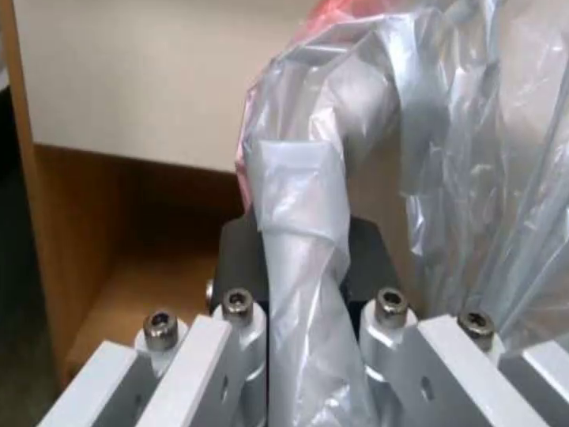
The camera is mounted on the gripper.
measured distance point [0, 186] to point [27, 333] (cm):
16.4
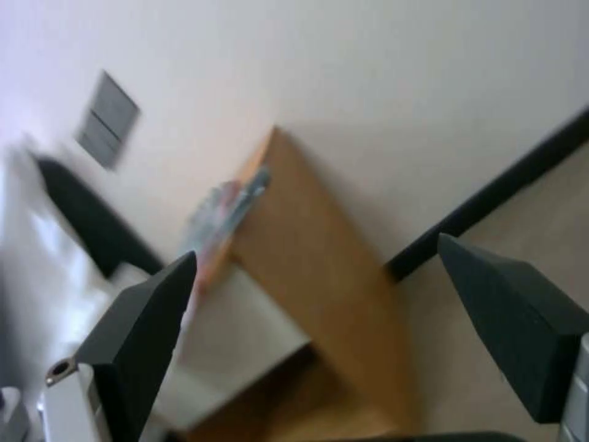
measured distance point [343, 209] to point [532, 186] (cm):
38.4
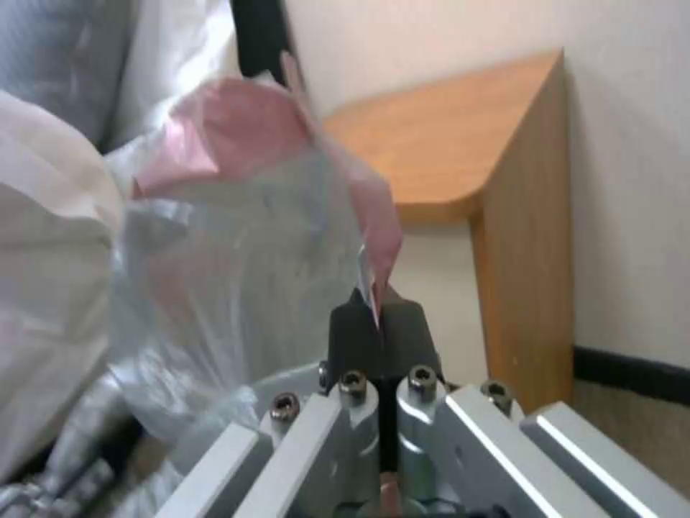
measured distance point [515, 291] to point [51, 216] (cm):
44.5
